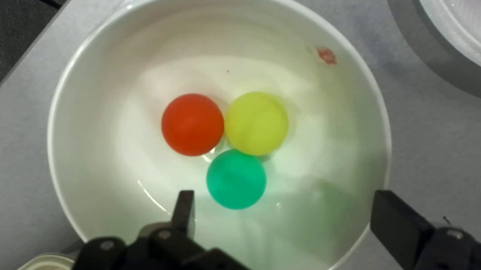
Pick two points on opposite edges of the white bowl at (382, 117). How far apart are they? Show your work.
Real size ~ 17.2 cm
Edges: (47, 136), (391, 136)
Size in pixels = 391 - 47 = 344 px
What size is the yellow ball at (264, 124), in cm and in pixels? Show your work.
Real size ~ 4.0 cm
Edges: (224, 124), (289, 124)
Size in pixels = 289 - 224 = 65 px
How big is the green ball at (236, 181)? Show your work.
Real size ~ 4.0 cm
Edges: (207, 170), (264, 192)
Size in pixels = sqrt((264 - 207)**2 + (192 - 170)**2) = 61 px
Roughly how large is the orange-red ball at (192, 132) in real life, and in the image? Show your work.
Real size ~ 3.9 cm
Edges: (192, 93), (192, 156)
Size in pixels = 156 - 93 = 63 px
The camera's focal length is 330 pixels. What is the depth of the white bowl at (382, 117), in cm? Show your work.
Depth = focal length * real size / size in pixels = 330 * 17.2 / 344 = 16.5 cm
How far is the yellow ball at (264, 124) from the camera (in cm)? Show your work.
Depth = focal length * real size / size in pixels = 330 * 4.0 / 65 = 20.3 cm
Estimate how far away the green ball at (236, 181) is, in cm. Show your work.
Depth = focal length * real size / size in pixels = 330 * 4.0 / 61 = 21.6 cm
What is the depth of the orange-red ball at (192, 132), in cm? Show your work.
Depth = focal length * real size / size in pixels = 330 * 3.9 / 63 = 20.4 cm
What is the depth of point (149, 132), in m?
0.229
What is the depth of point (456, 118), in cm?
22.4
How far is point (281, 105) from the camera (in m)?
0.207
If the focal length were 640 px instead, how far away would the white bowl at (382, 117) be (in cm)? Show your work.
Depth = focal length * real size / size in pixels = 640 * 17.2 / 344 = 32.0 cm
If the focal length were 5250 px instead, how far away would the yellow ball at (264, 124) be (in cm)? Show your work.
Depth = focal length * real size / size in pixels = 5250 * 4.0 / 65 = 323.1 cm
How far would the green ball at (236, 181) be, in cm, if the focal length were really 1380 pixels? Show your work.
Depth = focal length * real size / size in pixels = 1380 * 4.0 / 61 = 90.5 cm
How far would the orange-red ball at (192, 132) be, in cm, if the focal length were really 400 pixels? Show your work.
Depth = focal length * real size / size in pixels = 400 * 3.9 / 63 = 24.8 cm
